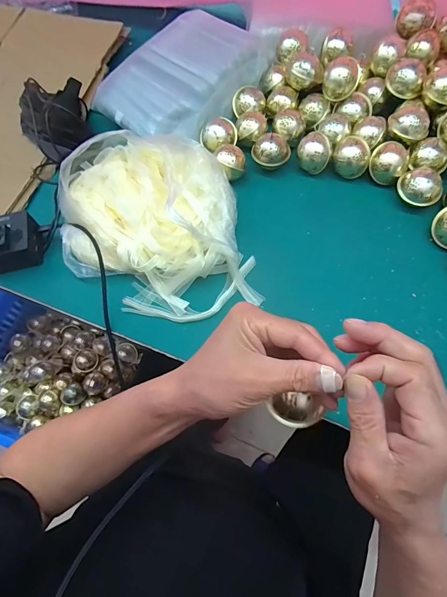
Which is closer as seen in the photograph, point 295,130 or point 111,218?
point 111,218

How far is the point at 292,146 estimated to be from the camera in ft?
1.949

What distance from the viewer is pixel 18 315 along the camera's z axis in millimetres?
1044

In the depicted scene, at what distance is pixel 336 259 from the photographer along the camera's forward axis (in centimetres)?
51.7

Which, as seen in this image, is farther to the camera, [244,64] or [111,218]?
[244,64]

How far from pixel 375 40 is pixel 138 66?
45.9 centimetres

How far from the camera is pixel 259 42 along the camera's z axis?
25.09 inches

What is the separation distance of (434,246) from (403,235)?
45mm

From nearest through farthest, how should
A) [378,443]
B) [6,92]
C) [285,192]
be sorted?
[378,443]
[285,192]
[6,92]

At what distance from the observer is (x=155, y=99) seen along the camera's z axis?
0.597 metres

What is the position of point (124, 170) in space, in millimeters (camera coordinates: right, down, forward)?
(-150, -193, 516)

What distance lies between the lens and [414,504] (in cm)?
22.8

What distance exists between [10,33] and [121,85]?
409mm

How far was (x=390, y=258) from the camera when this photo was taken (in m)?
0.509

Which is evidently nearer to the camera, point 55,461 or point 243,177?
point 55,461

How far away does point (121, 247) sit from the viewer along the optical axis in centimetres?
49.0

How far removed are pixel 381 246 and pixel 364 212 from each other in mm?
68

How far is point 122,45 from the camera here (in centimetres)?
79.3

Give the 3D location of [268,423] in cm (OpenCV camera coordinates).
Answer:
(15.2, 42.0, 114.8)

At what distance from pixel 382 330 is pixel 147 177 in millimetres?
406

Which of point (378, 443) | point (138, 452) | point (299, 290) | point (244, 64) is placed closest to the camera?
point (378, 443)

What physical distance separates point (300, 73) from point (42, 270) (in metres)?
0.558

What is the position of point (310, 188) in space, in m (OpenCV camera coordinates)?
(0.148, -0.187, 0.579)
